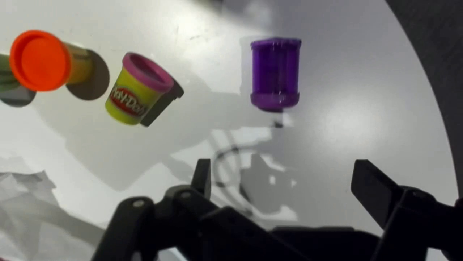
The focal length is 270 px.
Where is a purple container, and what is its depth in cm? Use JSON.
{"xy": [275, 73], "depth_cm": 23.3}
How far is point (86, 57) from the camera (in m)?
0.268
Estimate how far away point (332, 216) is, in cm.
29.6
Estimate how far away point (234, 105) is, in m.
0.279
